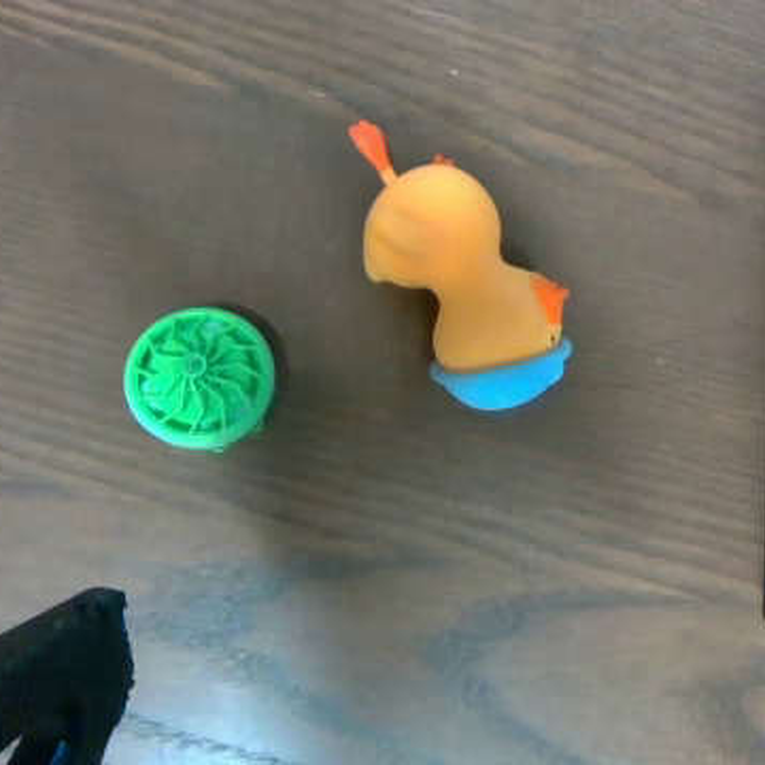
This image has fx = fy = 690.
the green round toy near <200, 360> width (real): 5.1 centimeters.
